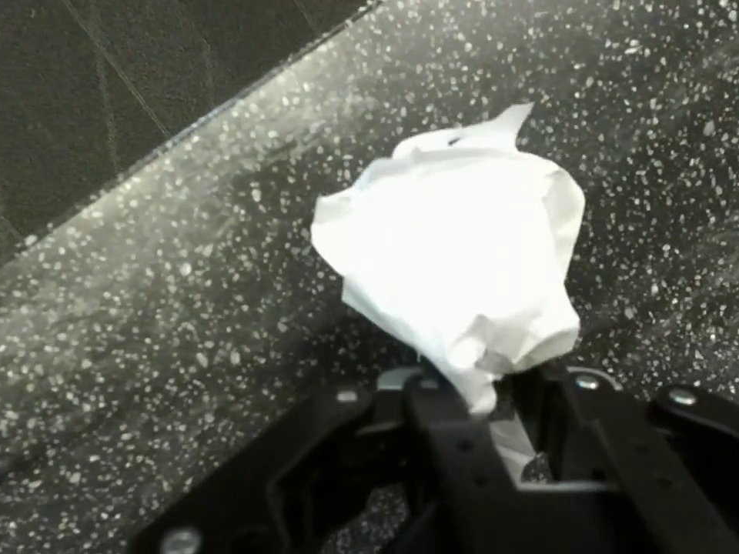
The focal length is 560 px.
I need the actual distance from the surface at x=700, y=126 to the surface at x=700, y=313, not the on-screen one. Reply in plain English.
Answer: Somewhere around 6.5 cm.
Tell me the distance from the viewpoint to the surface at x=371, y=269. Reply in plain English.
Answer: The surface at x=371, y=269 sits about 13.6 cm away.
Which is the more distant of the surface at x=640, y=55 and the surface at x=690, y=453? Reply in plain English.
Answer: I'd go with the surface at x=640, y=55.
